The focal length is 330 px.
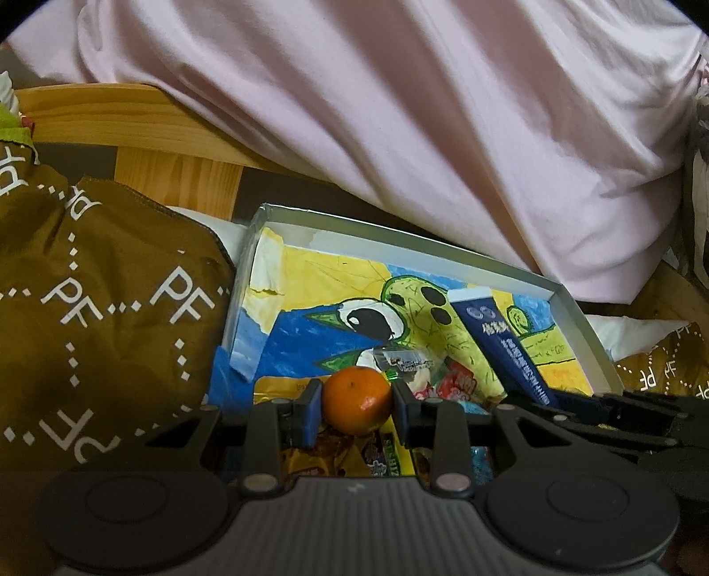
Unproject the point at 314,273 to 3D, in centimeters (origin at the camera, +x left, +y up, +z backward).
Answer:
(3.4, 2.7, -25.5)

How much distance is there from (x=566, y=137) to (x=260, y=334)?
0.393 metres

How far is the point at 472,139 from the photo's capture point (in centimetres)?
23.2

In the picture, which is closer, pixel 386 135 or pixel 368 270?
pixel 386 135

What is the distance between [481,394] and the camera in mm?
224

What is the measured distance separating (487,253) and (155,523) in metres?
0.332

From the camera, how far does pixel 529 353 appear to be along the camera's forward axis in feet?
0.926

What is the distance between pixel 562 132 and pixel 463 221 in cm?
19.4

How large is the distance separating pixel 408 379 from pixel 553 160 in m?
0.309

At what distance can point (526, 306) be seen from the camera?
33.8cm

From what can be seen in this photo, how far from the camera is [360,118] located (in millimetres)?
217

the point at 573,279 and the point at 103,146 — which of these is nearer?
the point at 103,146

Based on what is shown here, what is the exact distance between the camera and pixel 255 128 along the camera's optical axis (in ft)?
0.672

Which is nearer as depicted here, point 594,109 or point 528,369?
point 528,369

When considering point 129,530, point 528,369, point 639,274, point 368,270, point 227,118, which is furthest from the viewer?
point 639,274

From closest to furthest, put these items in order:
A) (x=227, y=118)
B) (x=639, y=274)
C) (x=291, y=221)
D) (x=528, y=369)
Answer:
(x=528, y=369) → (x=227, y=118) → (x=291, y=221) → (x=639, y=274)

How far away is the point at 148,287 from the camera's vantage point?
0.488 feet

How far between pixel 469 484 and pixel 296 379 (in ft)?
0.439

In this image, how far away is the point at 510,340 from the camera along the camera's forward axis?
0.193 meters

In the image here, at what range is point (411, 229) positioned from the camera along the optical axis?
0.294m

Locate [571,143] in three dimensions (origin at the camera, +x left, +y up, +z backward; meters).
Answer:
(-0.262, 0.201, -0.301)

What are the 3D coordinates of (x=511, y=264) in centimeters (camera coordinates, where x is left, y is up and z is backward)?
(-16.4, 4.6, -32.2)

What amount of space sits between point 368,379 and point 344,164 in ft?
0.558
